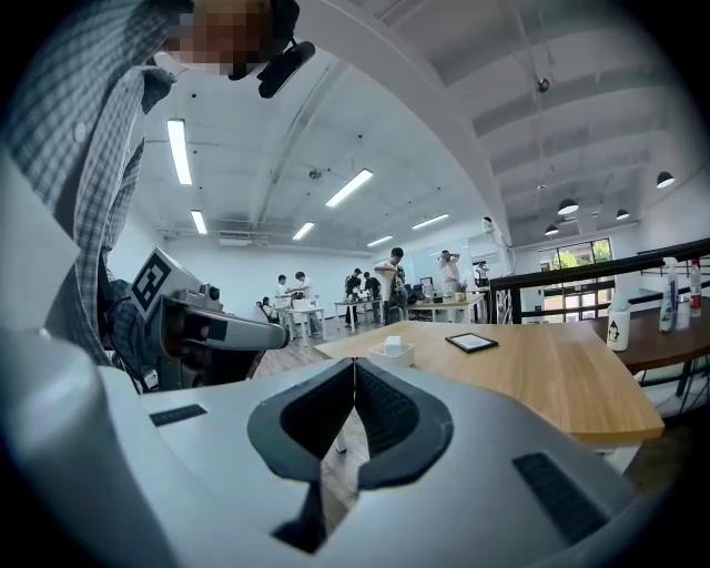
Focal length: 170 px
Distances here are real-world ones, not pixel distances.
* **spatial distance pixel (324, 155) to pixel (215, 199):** 2.76 m
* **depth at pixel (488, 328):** 0.74 m
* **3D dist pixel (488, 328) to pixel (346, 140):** 3.38 m
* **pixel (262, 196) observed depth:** 3.40 m
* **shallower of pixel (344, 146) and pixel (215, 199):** Pixel (344, 146)
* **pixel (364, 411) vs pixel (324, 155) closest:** Pixel (364, 411)
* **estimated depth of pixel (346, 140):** 2.50 m
